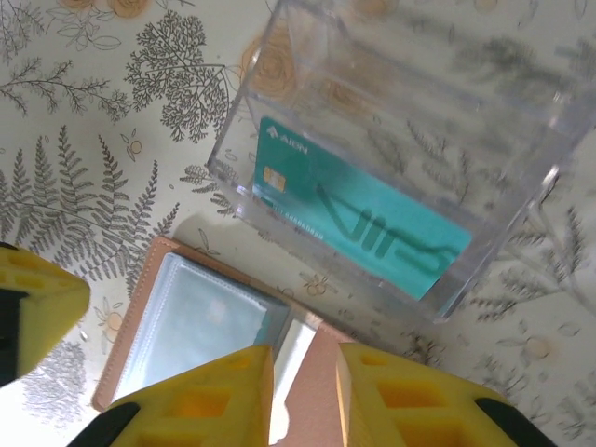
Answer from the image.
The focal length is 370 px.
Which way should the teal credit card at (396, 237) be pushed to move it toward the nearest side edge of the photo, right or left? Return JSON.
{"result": "right"}
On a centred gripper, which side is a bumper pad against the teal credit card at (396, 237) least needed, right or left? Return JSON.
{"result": "left"}
